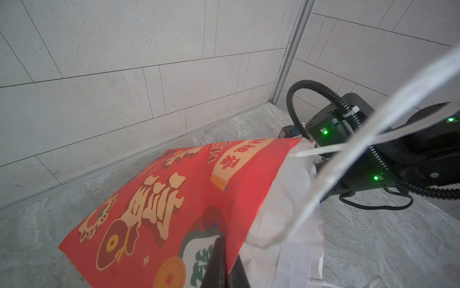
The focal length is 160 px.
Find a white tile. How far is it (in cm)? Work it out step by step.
Pixel: (55, 113)
Endpoints: (63, 79), (76, 142)
Size in the image = √((76 - 63)² + (142 - 79)²) = 64 px
Physical size ≈ 12.3 cm
Depth = focal length × physical size / size in the image = 160 × 12.3 / 64 = 30.8 cm
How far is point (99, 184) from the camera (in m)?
0.355
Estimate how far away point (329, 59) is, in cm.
59.9
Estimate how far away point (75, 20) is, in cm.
26.0
